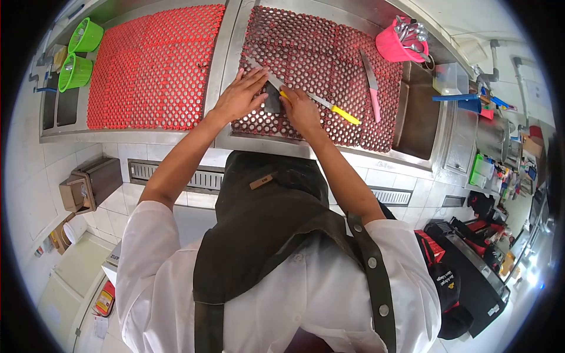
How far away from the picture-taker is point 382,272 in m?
0.170

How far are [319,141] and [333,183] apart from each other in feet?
0.345

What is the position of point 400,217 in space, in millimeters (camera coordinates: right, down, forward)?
(1422, 485, 1857)

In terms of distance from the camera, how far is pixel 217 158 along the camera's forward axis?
1.374 metres

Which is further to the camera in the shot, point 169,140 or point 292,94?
point 169,140

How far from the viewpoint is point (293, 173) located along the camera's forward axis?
1.719 feet

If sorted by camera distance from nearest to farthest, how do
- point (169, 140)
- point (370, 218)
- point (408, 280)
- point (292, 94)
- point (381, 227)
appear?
point (408, 280), point (381, 227), point (370, 218), point (292, 94), point (169, 140)

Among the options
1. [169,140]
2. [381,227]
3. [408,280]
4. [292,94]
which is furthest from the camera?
[169,140]

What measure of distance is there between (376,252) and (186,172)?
37.6 cm

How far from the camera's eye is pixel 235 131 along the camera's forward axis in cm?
50.8

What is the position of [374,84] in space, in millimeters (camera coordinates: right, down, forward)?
(303, -315, 497)

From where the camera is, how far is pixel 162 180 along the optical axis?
0.295 meters

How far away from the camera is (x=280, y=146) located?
21.54 inches

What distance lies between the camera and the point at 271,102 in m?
0.476

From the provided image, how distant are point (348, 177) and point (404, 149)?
68.9cm

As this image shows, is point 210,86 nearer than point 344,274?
No

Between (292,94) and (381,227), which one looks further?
(292,94)

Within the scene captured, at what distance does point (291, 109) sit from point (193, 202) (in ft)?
4.321

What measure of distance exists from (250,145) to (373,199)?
0.364 metres

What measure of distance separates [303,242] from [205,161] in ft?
4.331

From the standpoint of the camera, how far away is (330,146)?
42.1 cm

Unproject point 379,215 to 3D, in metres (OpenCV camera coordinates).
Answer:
(0.213, 0.084, 0.363)

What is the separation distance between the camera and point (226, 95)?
1.319ft
